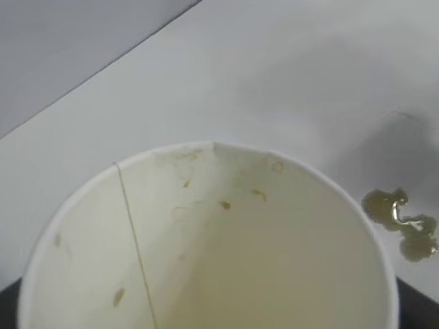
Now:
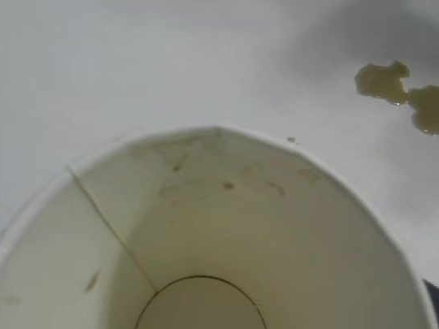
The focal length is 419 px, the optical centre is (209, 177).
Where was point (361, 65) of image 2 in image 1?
[369, 189]
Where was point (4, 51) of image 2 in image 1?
[90, 152]
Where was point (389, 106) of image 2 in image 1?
[384, 231]
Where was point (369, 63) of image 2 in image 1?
[376, 189]
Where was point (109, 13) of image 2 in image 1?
[171, 120]
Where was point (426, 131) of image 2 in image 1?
[408, 257]
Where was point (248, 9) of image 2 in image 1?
[283, 124]
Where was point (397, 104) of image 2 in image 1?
[391, 230]
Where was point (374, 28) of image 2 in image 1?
[386, 153]
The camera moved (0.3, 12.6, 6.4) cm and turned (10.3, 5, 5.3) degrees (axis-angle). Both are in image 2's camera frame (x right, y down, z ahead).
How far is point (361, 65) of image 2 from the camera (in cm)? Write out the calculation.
In image 1: (369, 189)
Lens distortion: small
Without the rotation = (369, 189) rotated by (-10.3, -5, -5.3) degrees = (335, 251)
Parallax in y = 251 - 65 = 186 px
Pixels from centre = 251 - 177 = 74 px
Depth = (focal length * move down - pixels from centre * move ahead) / parallax = (419 * 12.6 - 74 * 6.4) / 186 = (5279.4 - 473.6) / 186 = 4805.8 / 186 = 25.8 cm
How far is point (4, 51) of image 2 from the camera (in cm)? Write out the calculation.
In image 1: (90, 152)
Lens distortion: small
Without the rotation = (90, 152) rotated by (-10.3, -5, -5.3) degrees = (50, 241)
Parallax in y = 241 - 51 = 190 px
Pixels from centre = 241 - 177 = 64 px
Depth = (focal length * move down - pixels from centre * move ahead) / parallax = (419 * 12.6 - 64 * 6.4) / 190 = (5279.4 - 409.6) / 190 = 4869.8 / 190 = 25.6 cm
